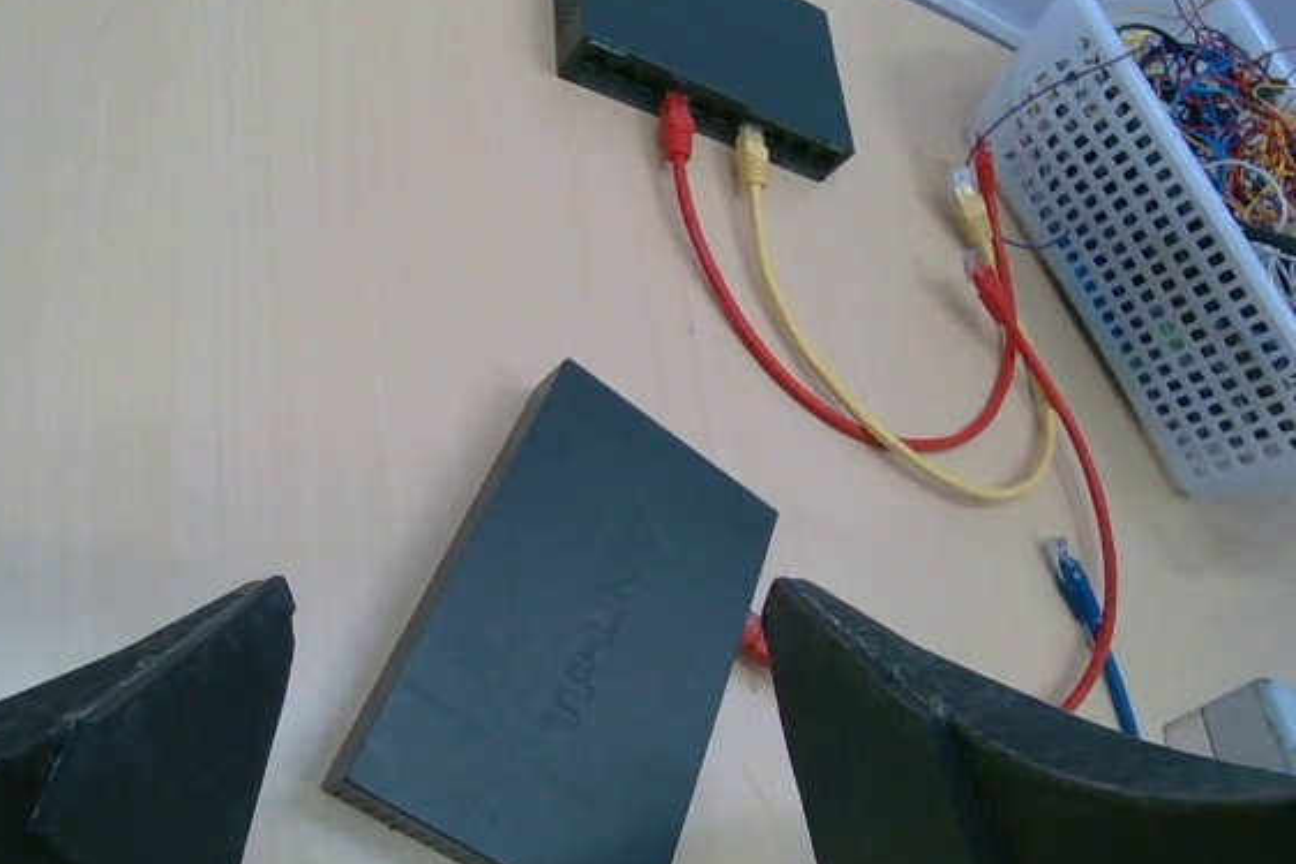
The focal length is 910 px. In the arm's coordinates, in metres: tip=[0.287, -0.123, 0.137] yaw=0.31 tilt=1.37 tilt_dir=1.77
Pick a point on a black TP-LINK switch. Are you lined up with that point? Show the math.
Black TP-LINK switch: pixel (529, 738)
Spot straight below the gripper: (328, 737)
Gap right in the image ≈ 0.051 m
Gap up in the image ≈ 0.001 m
Image right, in the arm's axes = (cos(yaw), sin(yaw)) = (cos(0.31), sin(0.31)) = (0.952, 0.305)
Image up, in the arm's axes = (-sin(yaw), cos(yaw)) = (-0.305, 0.952)
Move = gap right · image right + gap up · image up = 0.051 · (0.952, 0.305) + 0.001 · (-0.305, 0.952) = (0.048, 0.017) m
Target = tip + move = (0.287, -0.123) + (0.048, 0.017) = (0.335, -0.106) m
Distance to move = √(0.048² + 0.017²) = 0.051 m
Lined up (within 0.02 m)? 0.051 ≥ 0.02, so no
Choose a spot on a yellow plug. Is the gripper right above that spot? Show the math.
Yellow plug: pixel (750, 139)
Spot straight below the gripper: (328, 737)
Gap right in the image ≈ 0.159 m
Gap up in the image ≈ 0.285 m
Image right, in the arm's axes = (cos(yaw), sin(yaw)) = (cos(0.31), sin(0.31)) = (0.952, 0.305)
Image up, in the arm's axes = (-sin(yaw), cos(yaw)) = (-0.305, 0.952)
Move = gap right · image right + gap up · image up = 0.159 · (0.952, 0.305) + 0.285 · (-0.305, 0.952) = (0.064, 0.320) m
Target = tip + move = (0.287, -0.123) + (0.064, 0.320) = (0.351, 0.197) m
Distance to move = √(0.064² + 0.320²) = 0.326 m
Lined up (within 0.02 m)? 0.326 ≥ 0.02, so no
